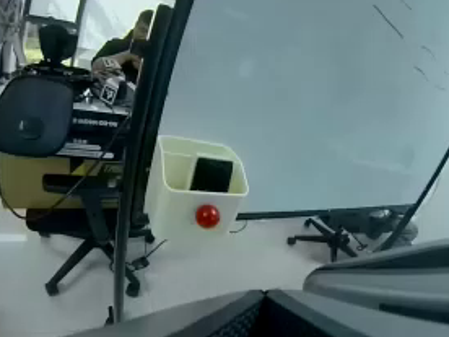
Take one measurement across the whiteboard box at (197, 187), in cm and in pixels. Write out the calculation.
Physical size ≈ 15.2 cm
Opposite edges: (188, 239), (206, 142)
Size in pixels = √((206 − 188)² + (239 − 142)²) = 99 px
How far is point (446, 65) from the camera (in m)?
0.61
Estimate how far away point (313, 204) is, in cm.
60.1
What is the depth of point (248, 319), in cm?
8.7
